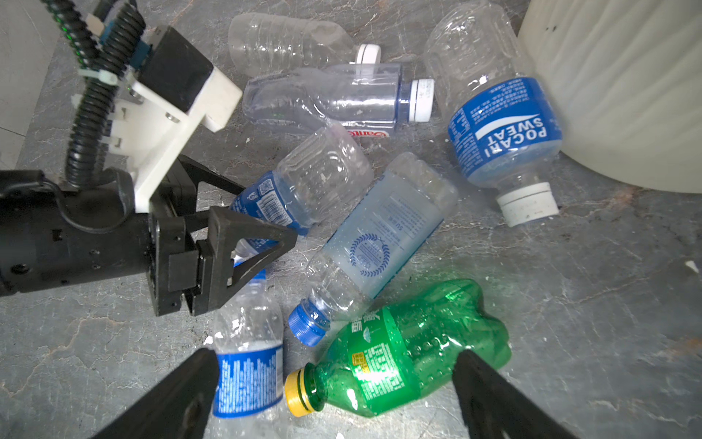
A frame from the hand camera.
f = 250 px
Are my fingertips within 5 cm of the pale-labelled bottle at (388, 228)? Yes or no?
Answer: No.
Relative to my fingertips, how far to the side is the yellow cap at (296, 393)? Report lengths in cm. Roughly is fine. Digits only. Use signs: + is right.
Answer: -3
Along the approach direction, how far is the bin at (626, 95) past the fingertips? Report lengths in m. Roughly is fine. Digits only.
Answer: 0.09
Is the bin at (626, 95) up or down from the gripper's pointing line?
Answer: up
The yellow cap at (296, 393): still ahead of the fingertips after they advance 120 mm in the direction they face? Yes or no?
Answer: No.
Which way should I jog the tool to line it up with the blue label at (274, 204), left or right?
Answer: left
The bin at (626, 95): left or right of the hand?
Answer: right
